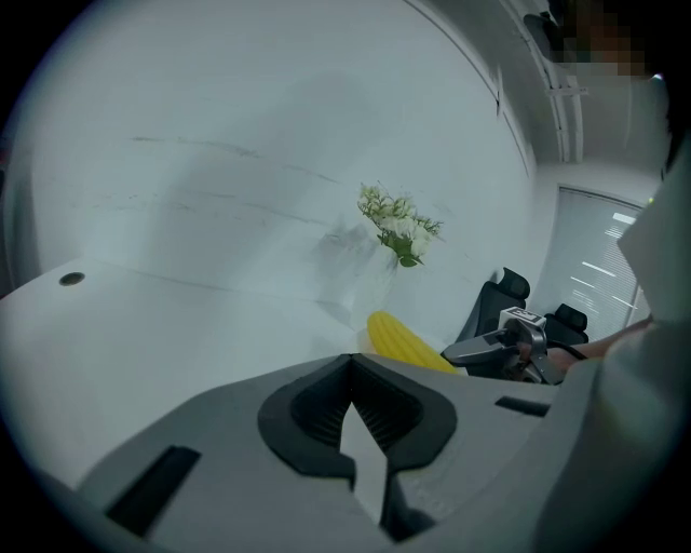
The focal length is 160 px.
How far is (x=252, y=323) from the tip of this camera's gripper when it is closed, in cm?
25.4

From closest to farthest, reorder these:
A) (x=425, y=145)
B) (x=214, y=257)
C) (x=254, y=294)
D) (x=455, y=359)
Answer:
1. (x=455, y=359)
2. (x=214, y=257)
3. (x=254, y=294)
4. (x=425, y=145)

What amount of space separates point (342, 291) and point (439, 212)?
475 millimetres

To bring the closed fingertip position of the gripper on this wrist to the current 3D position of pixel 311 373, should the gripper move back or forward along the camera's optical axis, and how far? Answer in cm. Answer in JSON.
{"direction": "back", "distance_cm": 3.0}

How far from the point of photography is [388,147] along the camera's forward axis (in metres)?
0.39

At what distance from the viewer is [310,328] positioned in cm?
33.1

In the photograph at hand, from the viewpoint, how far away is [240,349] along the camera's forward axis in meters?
0.21

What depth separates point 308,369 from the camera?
0.274ft

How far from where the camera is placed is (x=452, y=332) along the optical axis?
1.02m

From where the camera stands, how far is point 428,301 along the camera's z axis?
0.72 meters

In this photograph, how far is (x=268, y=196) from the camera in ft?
1.06

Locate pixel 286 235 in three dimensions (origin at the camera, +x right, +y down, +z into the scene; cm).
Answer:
(-14.7, -9.7, 37.3)

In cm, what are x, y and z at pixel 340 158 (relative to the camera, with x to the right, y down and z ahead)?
(-1.7, -29.5, 35.5)

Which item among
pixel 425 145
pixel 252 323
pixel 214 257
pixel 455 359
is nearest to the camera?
pixel 455 359

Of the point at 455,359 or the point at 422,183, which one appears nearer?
the point at 455,359

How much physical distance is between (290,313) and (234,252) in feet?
0.64

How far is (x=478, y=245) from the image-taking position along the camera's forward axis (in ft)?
2.55

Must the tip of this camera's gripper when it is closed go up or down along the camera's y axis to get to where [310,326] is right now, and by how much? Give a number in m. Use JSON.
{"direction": "down", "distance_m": 0.057}

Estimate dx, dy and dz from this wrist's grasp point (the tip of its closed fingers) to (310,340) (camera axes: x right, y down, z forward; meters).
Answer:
(-0.079, 0.070, 0.185)

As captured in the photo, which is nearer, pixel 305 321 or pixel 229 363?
pixel 229 363

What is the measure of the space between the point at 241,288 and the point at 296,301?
14.6cm

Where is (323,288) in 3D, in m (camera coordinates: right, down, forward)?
(-0.070, 0.037, 0.464)

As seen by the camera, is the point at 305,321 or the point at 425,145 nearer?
the point at 305,321

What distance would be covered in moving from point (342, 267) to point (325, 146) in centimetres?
32.2

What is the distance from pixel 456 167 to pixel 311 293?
73.2cm

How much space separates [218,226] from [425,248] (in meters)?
0.45

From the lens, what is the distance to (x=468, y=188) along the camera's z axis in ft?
1.92
